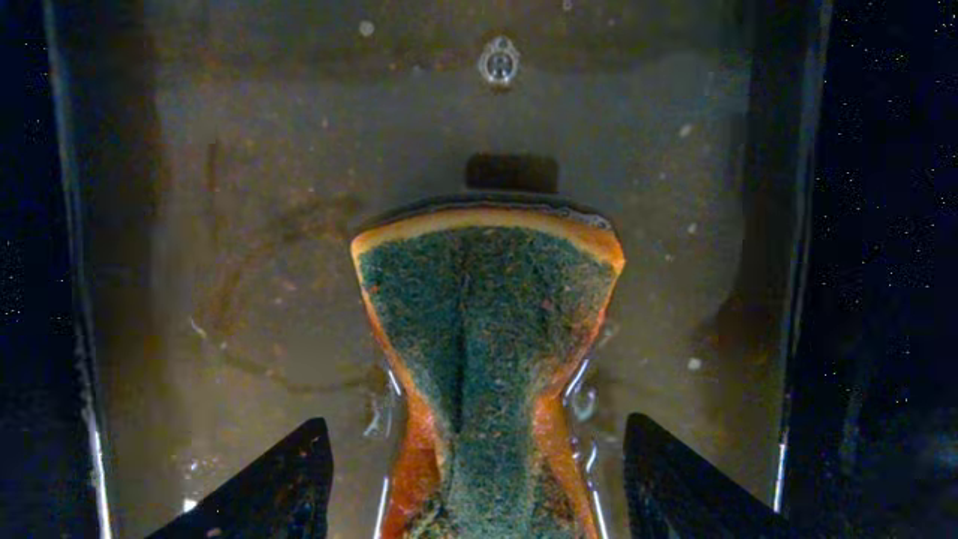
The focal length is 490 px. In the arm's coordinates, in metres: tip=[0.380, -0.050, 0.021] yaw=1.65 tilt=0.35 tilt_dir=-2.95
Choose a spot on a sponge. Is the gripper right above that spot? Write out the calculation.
Sponge: at (487, 277)
Going straight down, the gripper lands at: (477, 438)
Gap right in the picture ≈ 0.002 m
Gap up in the picture ≈ 0.032 m
Picture right, in the arm's axes = (cos(yaw), sin(yaw)) = (cos(1.65), sin(1.65)) = (-0.079, 0.997)
Picture up, in the arm's axes = (-sin(yaw), cos(yaw)) = (-0.997, -0.079)
Move = gap right × picture right + gap up × picture up = 0.002 × (-0.079, 0.997) + 0.032 × (-0.997, -0.079) = (-0.032, -0.001) m
Goal = tip + move = (0.380, -0.050) + (-0.032, -0.001) = (0.348, -0.051) m
Length of the move = √((-0.032)² + (-0.001)²) = 0.032 m
Lined up (within 0.02 m)? 0.032 ≥ 0.02, so no
